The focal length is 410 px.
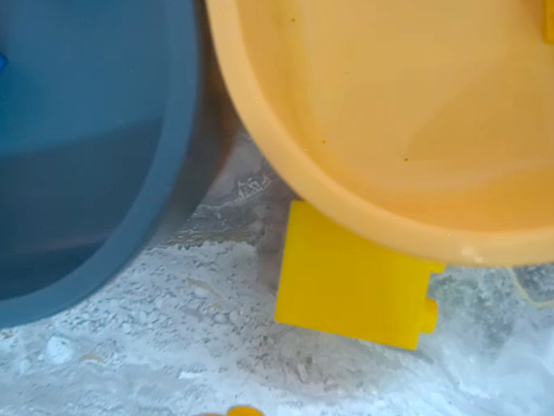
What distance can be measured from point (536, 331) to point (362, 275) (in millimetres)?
68

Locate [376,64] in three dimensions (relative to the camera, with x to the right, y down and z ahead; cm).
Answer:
(3.1, -4.2, 13.6)

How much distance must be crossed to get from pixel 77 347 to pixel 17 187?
0.200 ft

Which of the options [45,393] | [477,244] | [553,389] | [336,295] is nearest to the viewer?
[477,244]

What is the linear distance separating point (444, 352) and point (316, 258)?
61 millimetres

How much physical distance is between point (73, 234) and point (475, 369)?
14.7 centimetres

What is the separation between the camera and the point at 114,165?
0.147 meters

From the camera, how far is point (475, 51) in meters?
0.133

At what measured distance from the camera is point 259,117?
76 millimetres

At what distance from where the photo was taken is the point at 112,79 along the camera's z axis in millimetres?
148

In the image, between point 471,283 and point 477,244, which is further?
point 471,283

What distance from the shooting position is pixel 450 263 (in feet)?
0.237

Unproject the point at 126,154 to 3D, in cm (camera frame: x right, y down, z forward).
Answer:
(-5.4, -1.7, 14.6)

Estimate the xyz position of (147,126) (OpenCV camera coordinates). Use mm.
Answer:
(-46, -26, 145)

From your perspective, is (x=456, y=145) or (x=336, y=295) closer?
(x=336, y=295)

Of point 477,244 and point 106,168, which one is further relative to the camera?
point 106,168

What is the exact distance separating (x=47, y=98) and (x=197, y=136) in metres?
0.100

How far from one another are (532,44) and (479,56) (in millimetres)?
15

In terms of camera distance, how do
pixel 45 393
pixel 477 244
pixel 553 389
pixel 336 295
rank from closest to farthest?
1. pixel 477 244
2. pixel 336 295
3. pixel 553 389
4. pixel 45 393

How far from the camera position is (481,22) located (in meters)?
0.134

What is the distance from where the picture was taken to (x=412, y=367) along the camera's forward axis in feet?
0.448

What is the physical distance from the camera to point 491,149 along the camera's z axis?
0.132 m

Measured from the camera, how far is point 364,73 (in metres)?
0.136
